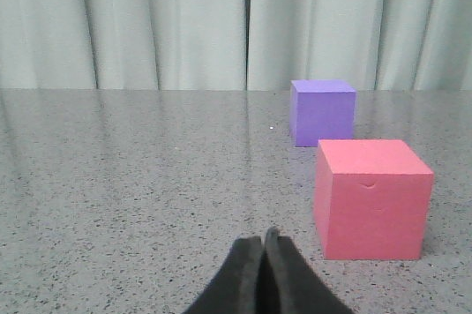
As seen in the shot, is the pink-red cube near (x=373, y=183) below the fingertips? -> no
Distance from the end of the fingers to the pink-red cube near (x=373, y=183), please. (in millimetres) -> 156
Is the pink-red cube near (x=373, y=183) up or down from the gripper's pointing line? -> down
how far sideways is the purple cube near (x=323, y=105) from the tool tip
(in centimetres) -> right by 6.8
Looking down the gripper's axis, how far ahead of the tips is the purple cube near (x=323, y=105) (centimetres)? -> 34.2
